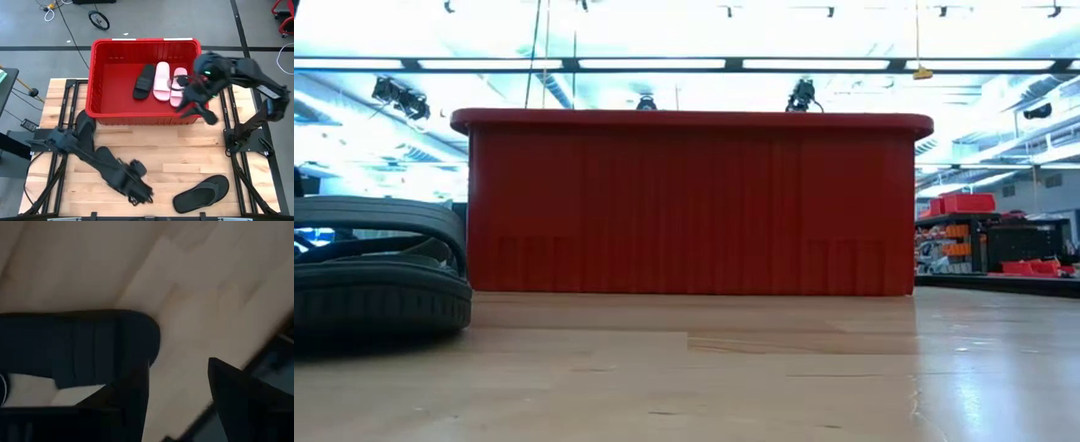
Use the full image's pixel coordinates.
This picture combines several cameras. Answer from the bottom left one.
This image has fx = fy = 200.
In this image, the depth of the black slide at column 62, row 349 is roughly 22.5 centimetres.
The range from the camera to the spot at column 209, row 357 is 27.4 centimetres.
From where the picture was taken, the spot at column 84, row 252 is about 24.2 centimetres away.
From the lens, the spot at column 45, row 403 is about 30.5 centimetres away.
